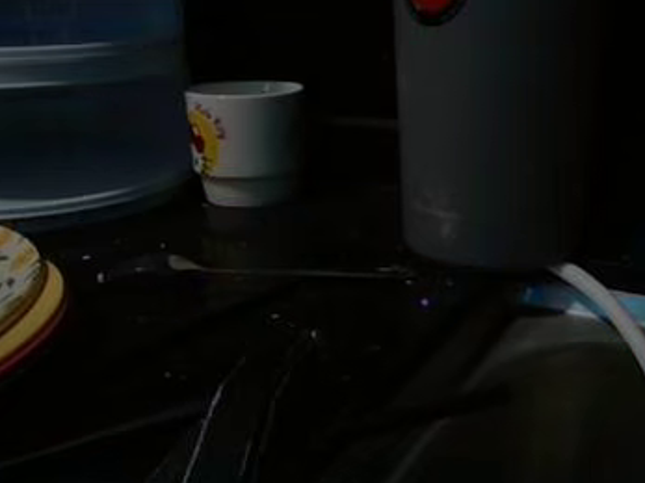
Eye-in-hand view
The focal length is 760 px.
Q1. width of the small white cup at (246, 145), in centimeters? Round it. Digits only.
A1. 7

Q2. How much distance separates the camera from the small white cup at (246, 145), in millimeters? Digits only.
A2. 525

